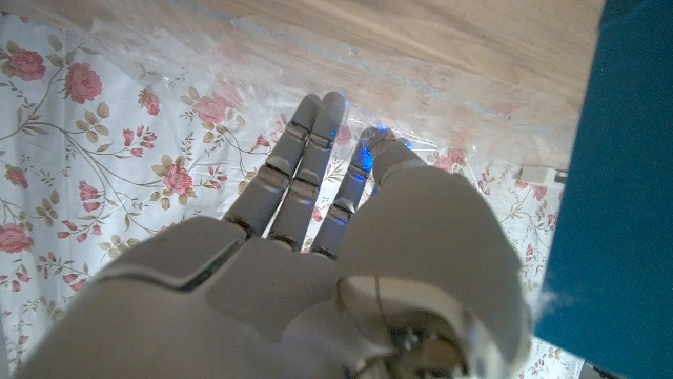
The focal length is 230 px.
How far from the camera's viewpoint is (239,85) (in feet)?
1.67

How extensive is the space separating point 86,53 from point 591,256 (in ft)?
2.27

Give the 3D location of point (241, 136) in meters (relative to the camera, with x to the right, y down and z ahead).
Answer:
(-0.226, -0.128, 0.529)

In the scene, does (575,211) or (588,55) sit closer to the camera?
(575,211)

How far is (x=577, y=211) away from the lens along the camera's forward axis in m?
0.06

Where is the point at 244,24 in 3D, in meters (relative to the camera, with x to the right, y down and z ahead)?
(-0.097, -0.160, 0.234)

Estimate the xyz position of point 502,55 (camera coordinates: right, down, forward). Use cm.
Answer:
(13.4, -11.0, 19.6)

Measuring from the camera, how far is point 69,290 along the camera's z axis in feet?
1.65

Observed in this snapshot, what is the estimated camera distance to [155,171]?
509 millimetres

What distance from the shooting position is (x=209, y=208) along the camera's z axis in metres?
0.54

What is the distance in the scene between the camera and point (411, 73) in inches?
10.39

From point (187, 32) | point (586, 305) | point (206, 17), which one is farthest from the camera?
point (187, 32)

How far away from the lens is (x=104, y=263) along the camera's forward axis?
0.51m

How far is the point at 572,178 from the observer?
6.3 cm

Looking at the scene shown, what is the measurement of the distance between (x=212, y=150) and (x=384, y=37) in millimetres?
455

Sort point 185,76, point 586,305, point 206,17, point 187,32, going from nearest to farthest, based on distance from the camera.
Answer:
point 586,305 → point 206,17 → point 187,32 → point 185,76

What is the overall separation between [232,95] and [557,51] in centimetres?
53.2

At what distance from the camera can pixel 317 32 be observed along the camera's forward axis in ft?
0.72

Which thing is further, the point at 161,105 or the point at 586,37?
the point at 161,105

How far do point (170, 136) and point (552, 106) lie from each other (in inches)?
25.71

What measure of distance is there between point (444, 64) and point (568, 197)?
20.9 centimetres
